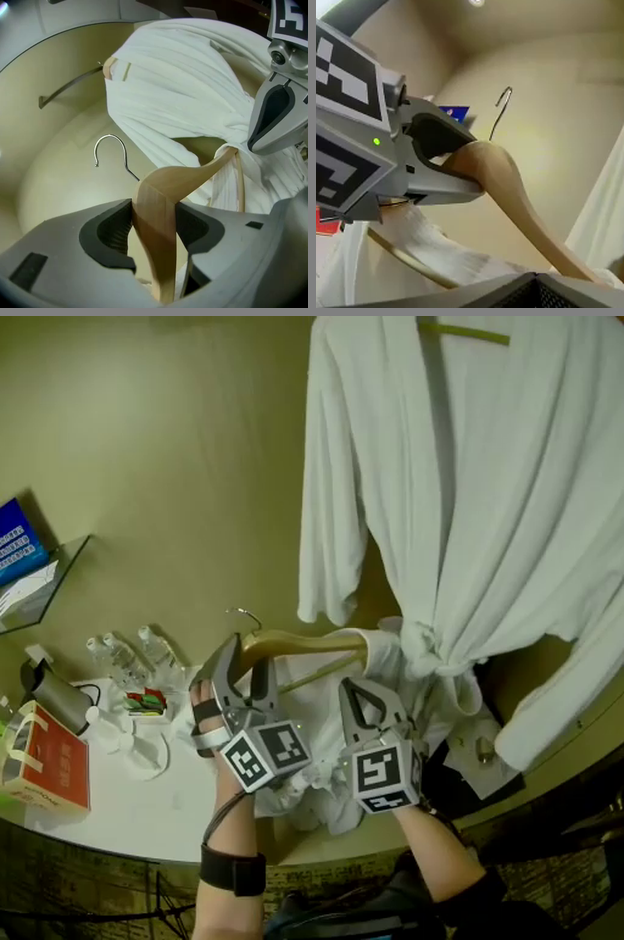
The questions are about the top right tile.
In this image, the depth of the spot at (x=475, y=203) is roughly 57 cm.
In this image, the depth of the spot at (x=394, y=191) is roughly 13 cm.
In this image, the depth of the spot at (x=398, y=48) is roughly 99 cm.
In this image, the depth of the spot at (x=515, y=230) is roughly 44 cm.
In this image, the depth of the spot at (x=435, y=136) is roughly 21 cm.
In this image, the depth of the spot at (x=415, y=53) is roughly 105 cm.
